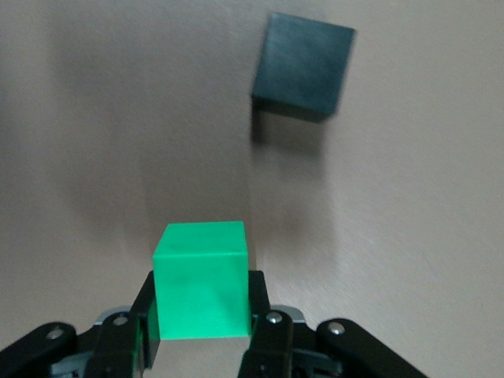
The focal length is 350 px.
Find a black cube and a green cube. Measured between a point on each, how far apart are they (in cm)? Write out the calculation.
Black cube: pixel (304, 64), depth ≈ 13.4 cm
Green cube: pixel (202, 280), depth ≈ 12.6 cm
Offset in the image plane ≈ 8.9 cm
Depth offset = 13.4 - 12.6 = 0.8 cm
Distance = sqrt(offset in the image plane^2 + depth offset^2) = sqrt(8.9^2 + 0.8^2) = 8.9 cm
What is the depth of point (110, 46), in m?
0.176
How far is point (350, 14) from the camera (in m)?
0.166
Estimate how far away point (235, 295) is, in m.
0.126
